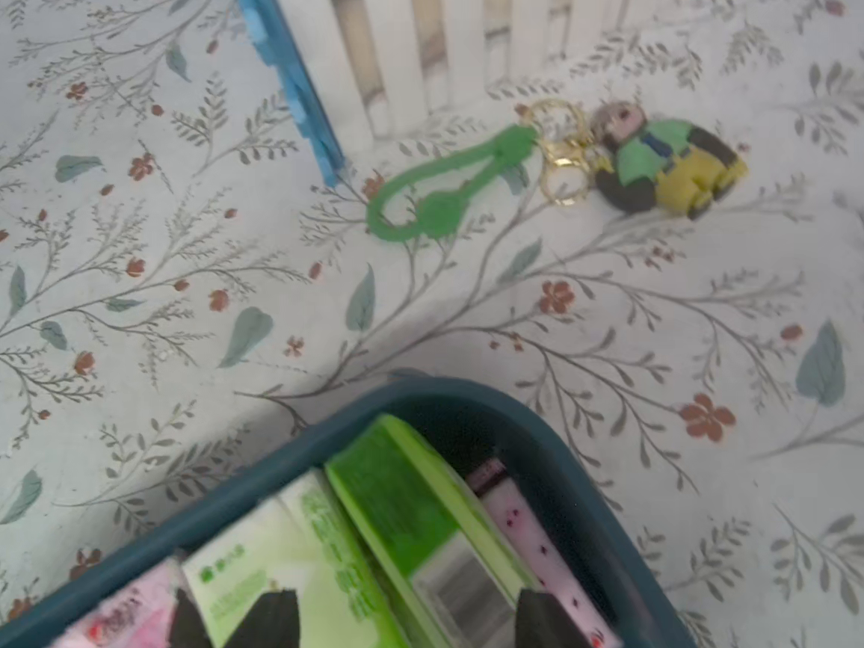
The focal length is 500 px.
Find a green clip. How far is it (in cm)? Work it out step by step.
Location: (439, 199)
Opposite edges: (369, 228), (522, 162)
Apparent size = √((522 − 369)² + (228 − 162)²) = 167 px
Real size ≈ 8.2 cm
Depth = focal length × real size ÷ apparent size = 500 × 8.2 ÷ 167 = 24.6 cm
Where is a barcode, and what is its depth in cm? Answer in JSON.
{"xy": [473, 604], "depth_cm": 12.6}
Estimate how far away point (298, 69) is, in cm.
21.1
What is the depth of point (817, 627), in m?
0.18
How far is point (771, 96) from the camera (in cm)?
24.0
